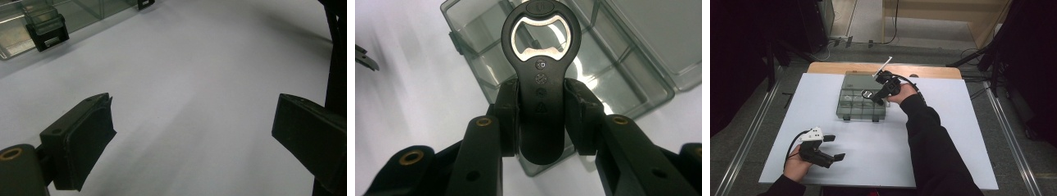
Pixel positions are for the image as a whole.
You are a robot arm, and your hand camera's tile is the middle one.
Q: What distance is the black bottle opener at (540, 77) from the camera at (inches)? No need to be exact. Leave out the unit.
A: 4
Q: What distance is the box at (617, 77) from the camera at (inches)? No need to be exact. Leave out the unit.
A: 7
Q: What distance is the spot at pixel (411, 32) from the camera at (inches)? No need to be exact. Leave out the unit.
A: 10
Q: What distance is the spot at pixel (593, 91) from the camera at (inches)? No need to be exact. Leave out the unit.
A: 7
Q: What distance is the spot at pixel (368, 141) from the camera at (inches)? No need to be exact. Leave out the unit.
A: 9
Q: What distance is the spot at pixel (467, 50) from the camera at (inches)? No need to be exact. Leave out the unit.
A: 8
